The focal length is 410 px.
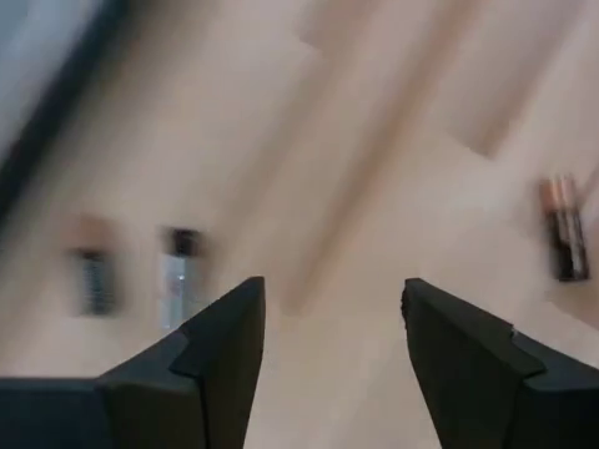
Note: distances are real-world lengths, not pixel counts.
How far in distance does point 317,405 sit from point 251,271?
6.9 cm

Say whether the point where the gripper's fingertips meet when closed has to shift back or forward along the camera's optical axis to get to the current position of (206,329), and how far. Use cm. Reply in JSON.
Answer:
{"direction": "back", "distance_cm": 3.6}

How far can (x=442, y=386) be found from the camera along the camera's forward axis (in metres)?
0.08

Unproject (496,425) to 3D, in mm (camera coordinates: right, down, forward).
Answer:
(32, 33, 65)

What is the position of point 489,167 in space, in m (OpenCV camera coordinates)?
(0.086, -0.026, 0.182)

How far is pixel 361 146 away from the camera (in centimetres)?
18.5

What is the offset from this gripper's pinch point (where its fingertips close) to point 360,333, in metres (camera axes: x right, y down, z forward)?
(0.017, 0.030, 0.074)

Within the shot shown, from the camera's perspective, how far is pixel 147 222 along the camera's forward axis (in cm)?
18.9

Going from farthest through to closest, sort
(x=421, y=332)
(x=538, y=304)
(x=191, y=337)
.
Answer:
(x=538, y=304) > (x=421, y=332) > (x=191, y=337)

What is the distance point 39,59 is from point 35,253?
0.09 metres

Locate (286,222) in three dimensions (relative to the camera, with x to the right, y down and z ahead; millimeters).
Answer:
(-6, -1, 186)

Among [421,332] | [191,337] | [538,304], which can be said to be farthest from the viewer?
[538,304]

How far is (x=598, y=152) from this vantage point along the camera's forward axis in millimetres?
180

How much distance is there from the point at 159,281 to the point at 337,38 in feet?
0.46

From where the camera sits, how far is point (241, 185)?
0.615 ft

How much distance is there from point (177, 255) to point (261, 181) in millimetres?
52

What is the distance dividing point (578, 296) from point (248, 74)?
0.18 m

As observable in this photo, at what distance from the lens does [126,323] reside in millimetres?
189

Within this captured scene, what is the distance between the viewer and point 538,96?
0.596 feet

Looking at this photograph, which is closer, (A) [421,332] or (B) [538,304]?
(A) [421,332]

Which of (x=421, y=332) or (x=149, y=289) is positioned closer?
(x=421, y=332)

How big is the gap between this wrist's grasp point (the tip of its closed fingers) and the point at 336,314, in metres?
0.08

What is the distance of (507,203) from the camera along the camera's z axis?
0.594 feet

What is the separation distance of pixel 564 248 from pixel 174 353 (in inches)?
7.11

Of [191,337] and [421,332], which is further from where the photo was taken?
[421,332]

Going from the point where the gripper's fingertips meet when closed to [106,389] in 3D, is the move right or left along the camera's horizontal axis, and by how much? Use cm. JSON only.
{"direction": "left", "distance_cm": 2.7}

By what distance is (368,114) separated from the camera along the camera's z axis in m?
0.18
